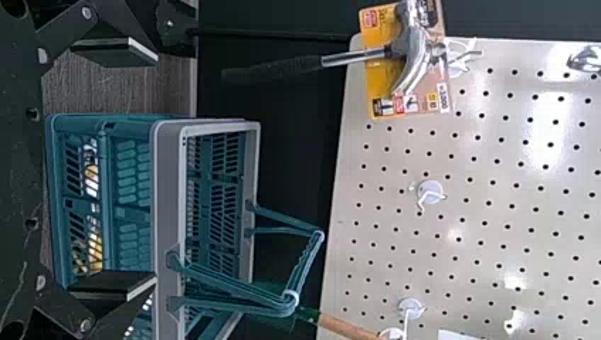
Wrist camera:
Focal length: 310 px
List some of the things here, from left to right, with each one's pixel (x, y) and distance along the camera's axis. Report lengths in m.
1. teal plastic shopping basket: [99, 167], 0.292 m
2. hammer: [414, 44], 0.316 m
3. white pegboard hook: [431, 191], 0.429 m
4. white pegboard hook: [459, 53], 0.376 m
5. white pegboard: [485, 213], 0.423 m

